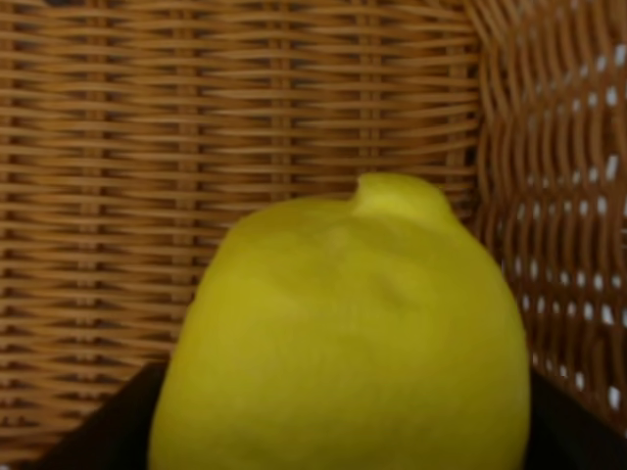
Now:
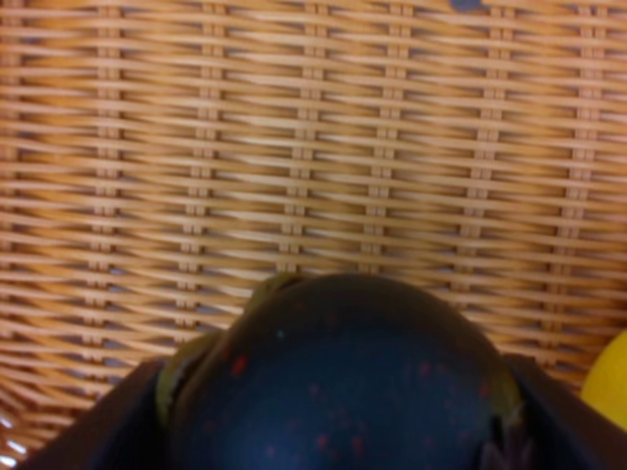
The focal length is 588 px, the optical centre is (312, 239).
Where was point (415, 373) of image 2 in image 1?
moved
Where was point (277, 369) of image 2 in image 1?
out of view
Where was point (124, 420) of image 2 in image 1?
on the gripper
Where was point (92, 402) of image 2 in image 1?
on the gripper
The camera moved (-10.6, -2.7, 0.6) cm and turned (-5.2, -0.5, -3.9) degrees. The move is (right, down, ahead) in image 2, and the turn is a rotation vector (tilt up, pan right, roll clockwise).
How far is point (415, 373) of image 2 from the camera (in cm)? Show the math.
Match in image 1: it moved, so can't triangulate
Depth by eye ≈ 8.9 cm
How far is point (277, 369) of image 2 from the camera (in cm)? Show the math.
Match in image 1: out of view, so can't triangulate
Depth by eye ≈ 8.9 cm
